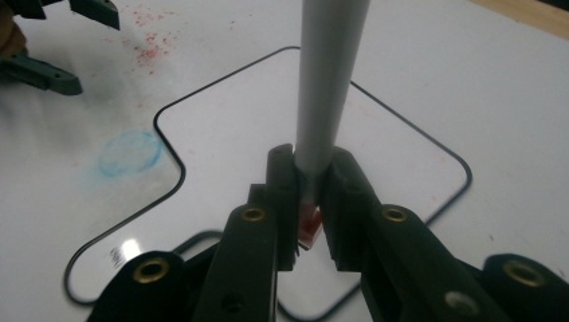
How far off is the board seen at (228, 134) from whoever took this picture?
Depth: 22.9 centimeters.
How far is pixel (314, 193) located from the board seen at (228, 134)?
Close to 14.6 centimeters.
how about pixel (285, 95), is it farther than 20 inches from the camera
no
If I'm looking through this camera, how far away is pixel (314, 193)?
9.7 centimeters.
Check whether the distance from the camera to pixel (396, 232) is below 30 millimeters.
no
